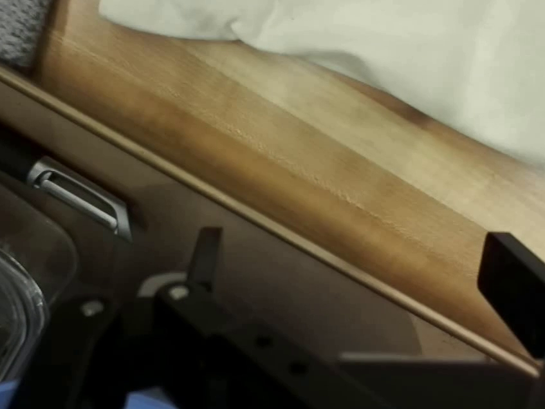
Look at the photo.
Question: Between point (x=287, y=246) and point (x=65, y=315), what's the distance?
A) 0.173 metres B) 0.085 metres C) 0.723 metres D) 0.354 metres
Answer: A

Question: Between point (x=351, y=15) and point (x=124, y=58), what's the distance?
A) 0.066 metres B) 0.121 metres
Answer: B

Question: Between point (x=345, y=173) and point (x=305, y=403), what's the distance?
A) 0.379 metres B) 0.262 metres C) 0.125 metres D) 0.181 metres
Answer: D

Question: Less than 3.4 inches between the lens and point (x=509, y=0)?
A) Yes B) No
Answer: B

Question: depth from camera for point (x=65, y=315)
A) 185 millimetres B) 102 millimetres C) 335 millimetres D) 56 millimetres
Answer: B

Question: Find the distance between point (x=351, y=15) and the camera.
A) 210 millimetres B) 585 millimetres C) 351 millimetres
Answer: A

